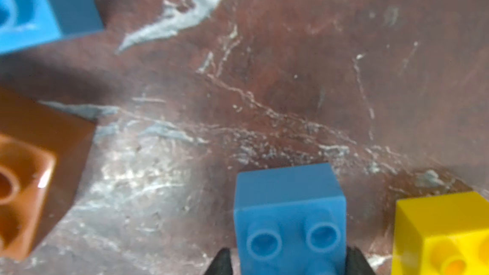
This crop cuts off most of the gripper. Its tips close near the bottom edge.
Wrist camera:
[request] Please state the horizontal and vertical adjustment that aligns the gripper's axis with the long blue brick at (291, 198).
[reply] Right: 0.0 centimetres, up: 2.7 centimetres.
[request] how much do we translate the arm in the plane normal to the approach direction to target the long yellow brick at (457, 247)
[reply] Right: 5.3 centimetres, up: 0.8 centimetres.
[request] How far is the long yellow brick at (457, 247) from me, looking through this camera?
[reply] 9.1 centimetres.
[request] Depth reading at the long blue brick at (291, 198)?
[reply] 8.3 centimetres.
